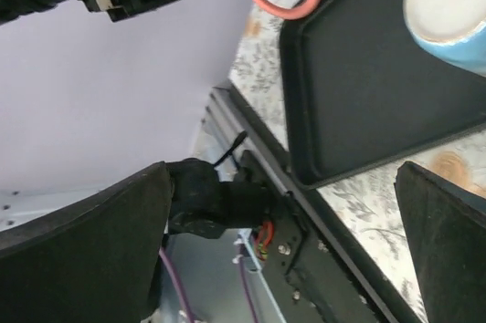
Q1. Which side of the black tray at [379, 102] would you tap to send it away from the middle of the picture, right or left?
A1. left

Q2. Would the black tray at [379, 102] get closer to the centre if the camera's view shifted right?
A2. yes

